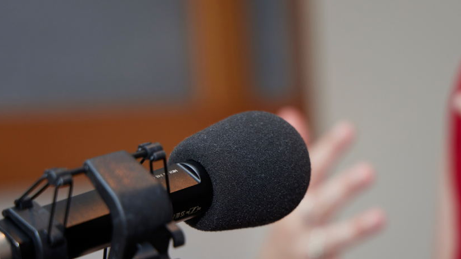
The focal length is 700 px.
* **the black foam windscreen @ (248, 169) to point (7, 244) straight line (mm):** 128
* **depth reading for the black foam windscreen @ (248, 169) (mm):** 373
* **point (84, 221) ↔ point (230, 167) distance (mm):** 84
